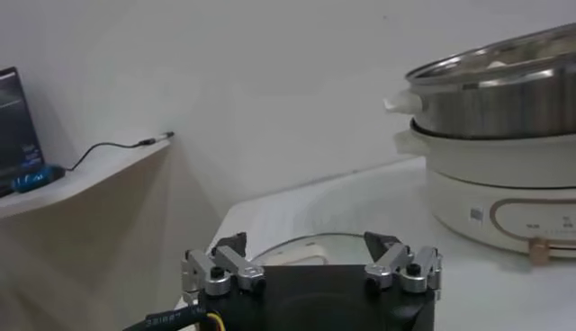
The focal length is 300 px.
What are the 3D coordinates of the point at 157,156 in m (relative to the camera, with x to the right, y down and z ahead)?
(-0.338, -0.025, 0.752)

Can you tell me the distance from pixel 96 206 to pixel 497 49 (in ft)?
3.19

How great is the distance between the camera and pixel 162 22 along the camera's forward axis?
0.66 metres

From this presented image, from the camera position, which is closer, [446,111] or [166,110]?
[446,111]

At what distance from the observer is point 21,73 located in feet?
2.32

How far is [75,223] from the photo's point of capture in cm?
82.8

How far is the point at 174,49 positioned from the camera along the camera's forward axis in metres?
0.67

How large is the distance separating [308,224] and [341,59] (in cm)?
37.1

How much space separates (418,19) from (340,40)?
0.17 m

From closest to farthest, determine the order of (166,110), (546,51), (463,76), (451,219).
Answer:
(463,76)
(451,219)
(546,51)
(166,110)

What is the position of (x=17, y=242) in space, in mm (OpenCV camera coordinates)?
(-799, 222, 861)

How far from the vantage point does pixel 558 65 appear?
0.830 feet

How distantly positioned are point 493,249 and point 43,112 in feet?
3.19

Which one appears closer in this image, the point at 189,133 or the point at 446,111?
the point at 446,111

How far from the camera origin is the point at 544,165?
0.28 meters

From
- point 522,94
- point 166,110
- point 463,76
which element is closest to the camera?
point 522,94

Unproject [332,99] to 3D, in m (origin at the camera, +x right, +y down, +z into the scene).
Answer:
(0.100, -0.156, 0.686)

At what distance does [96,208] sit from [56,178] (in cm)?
31.7

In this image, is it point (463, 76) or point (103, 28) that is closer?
point (463, 76)

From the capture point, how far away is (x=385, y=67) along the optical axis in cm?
65.8

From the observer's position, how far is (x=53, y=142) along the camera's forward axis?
75.6 cm

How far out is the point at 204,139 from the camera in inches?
28.85

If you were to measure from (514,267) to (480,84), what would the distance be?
20.7cm
